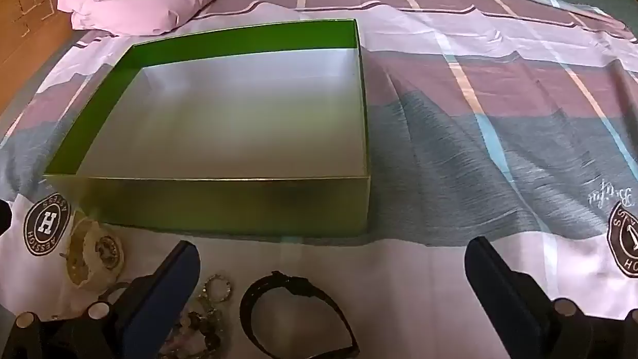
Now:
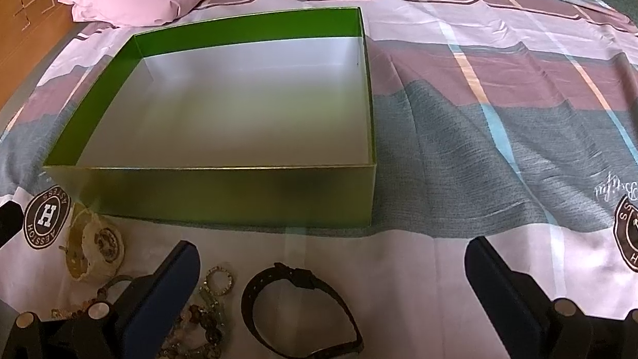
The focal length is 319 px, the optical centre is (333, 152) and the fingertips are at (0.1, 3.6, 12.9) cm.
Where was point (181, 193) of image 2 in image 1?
[180, 202]
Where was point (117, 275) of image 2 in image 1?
[118, 282]
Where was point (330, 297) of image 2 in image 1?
[326, 305]
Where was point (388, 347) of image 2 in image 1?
[383, 353]
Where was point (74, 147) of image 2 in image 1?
[74, 156]
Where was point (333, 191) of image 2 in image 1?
[329, 201]
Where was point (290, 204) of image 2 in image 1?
[286, 213]
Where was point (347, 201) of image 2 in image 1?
[342, 211]
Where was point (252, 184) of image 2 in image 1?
[248, 194]
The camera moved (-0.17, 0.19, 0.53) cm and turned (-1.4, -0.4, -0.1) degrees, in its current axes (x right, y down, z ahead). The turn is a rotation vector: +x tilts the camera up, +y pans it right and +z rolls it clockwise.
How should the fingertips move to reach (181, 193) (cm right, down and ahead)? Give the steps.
Match in image 1: (180, 202)
Lens distortion: too large to triangulate
Depth ≈ 19.3 cm
Right of the camera ≈ -10.1 cm
Down from the camera ≈ 2.8 cm
From the fingertips = (right, down, depth) - fingertips = (-10.1, 2.8, 19.3) - (0.1, 3.6, 12.9) = (-10.2, -0.8, 6.4) cm
Would the fingertips close on that exact spot? no
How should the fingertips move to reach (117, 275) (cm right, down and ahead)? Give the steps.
Match in image 1: (118, 282)
Lens distortion: too large to triangulate
Depth ≈ 20.2 cm
Right of the camera ≈ -17.6 cm
Down from the camera ≈ 10.1 cm
From the fingertips = (right, down, depth) - fingertips = (-17.6, 10.1, 20.2) - (0.1, 3.6, 12.9) = (-17.7, 6.5, 7.3) cm
Would the fingertips close on that exact spot? no
